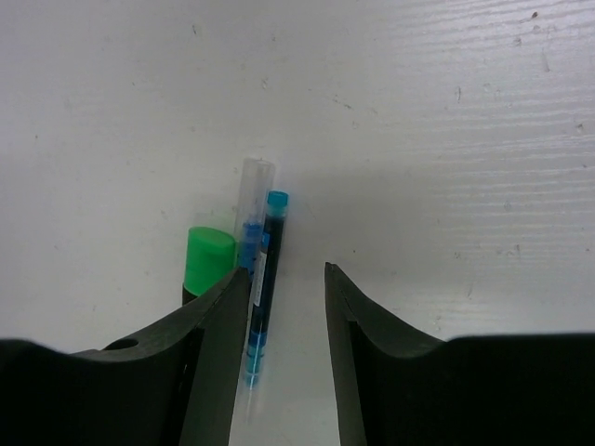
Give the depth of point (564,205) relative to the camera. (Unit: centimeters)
14.5 centimeters

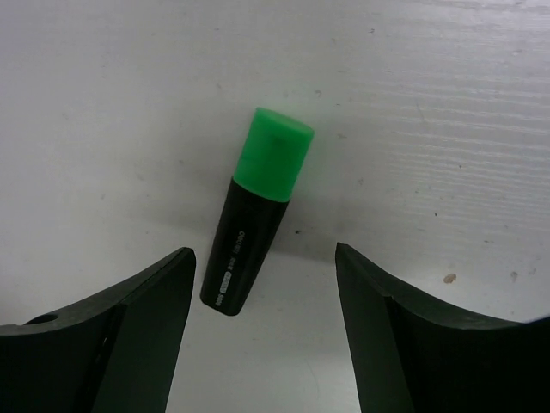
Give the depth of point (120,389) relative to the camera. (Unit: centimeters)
8.0 centimeters

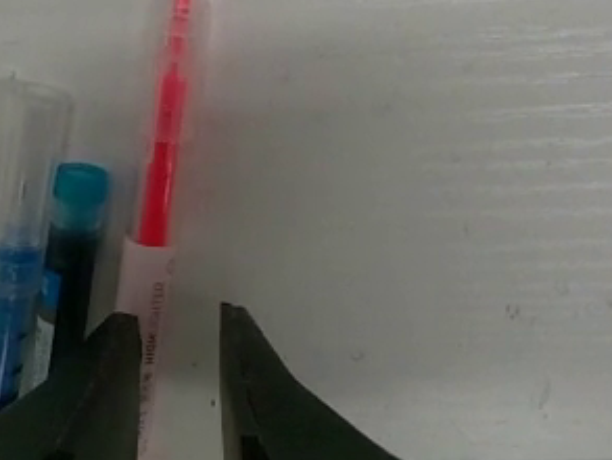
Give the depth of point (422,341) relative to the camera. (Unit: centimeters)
15.4 centimeters

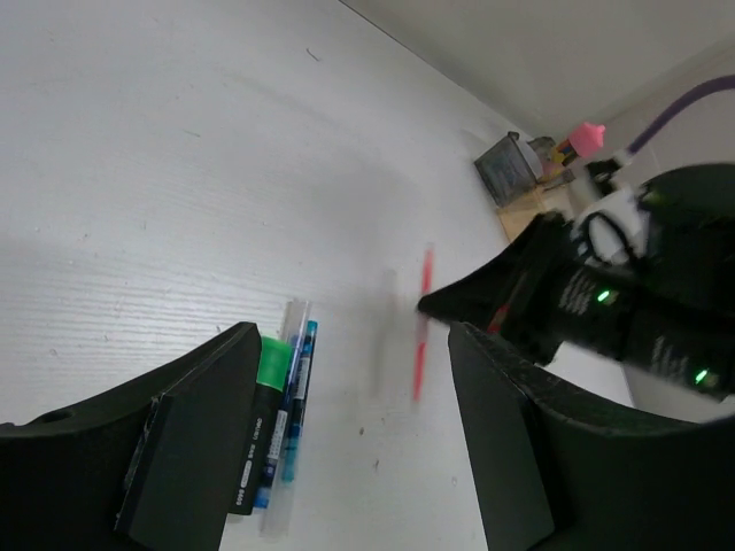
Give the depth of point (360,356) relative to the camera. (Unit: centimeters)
35.5 centimeters

